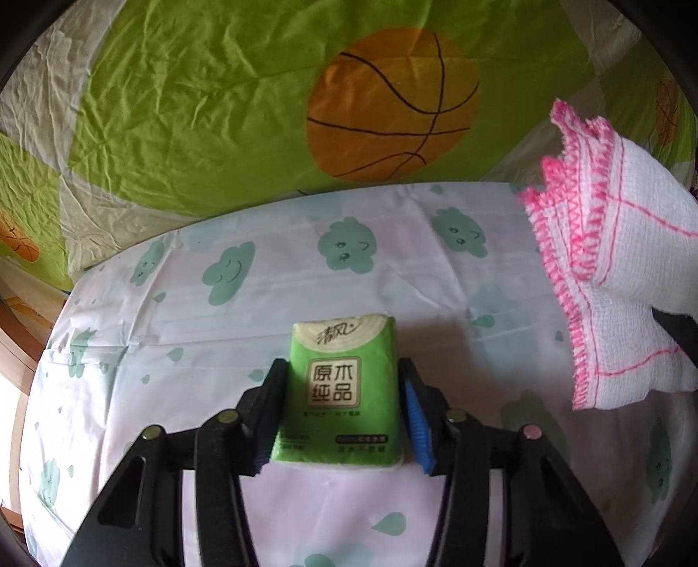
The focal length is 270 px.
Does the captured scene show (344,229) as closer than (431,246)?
No

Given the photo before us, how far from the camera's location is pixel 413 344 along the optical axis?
0.14m

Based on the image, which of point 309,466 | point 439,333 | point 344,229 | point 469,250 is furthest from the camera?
point 344,229

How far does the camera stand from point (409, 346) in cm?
13.8

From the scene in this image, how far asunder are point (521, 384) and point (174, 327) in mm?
225

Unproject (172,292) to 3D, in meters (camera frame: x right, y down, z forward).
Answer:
(-0.142, -0.004, 0.192)

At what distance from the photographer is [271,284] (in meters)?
0.18

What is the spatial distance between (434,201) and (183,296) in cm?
23.4

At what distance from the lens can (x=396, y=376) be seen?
0.332 ft

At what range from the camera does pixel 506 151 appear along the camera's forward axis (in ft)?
0.70

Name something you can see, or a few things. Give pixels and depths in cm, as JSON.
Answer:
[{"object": "cloud-print table cover", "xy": [436, 297], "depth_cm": 15.8}, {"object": "green tissue pack", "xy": [338, 384], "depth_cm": 10.1}]

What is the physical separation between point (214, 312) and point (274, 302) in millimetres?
45

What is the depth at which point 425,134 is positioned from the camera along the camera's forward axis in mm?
189

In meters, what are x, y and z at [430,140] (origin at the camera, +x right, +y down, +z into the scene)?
(0.079, -0.139, 0.195)

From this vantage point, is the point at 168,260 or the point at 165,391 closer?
the point at 165,391

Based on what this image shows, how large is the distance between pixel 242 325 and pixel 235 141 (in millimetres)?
139

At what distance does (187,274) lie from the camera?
0.20 meters

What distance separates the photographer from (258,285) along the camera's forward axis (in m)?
0.18
